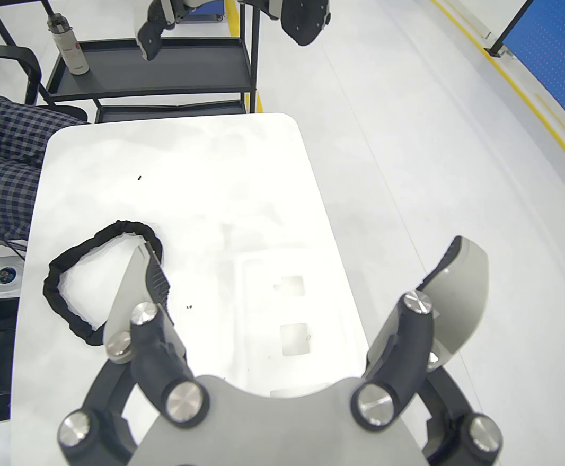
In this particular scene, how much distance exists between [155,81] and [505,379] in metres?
1.951

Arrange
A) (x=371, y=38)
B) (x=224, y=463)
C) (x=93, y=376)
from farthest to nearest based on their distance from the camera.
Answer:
(x=371, y=38) → (x=93, y=376) → (x=224, y=463)

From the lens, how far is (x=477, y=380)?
1015mm

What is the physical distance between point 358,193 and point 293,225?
0.905 metres

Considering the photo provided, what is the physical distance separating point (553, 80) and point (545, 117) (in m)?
0.412

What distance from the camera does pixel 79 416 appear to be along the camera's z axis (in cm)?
6.6

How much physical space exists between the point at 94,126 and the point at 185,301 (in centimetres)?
48.1

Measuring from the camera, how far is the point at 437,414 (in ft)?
0.256

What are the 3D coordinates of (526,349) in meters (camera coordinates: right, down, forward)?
(1.158, 0.555, 1.089)

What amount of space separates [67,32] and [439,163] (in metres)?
1.896

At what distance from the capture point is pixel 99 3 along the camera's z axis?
177.5 centimetres

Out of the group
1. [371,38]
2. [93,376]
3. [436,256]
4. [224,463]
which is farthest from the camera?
[371,38]

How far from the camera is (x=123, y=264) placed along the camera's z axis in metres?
0.473

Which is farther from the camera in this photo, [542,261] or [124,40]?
[542,261]

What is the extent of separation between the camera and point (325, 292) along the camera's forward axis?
476 mm

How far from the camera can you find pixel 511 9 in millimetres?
1973

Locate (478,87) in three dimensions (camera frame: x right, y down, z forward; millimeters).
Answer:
(1623, -1213, 1912)

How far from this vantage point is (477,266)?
0.085m

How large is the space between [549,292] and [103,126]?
80.76 inches

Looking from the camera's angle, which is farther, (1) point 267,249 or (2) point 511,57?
(2) point 511,57

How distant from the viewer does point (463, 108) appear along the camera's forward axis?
1754 millimetres

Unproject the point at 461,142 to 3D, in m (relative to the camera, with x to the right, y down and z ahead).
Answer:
(1.204, -0.609, 1.600)

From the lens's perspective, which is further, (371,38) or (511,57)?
(511,57)
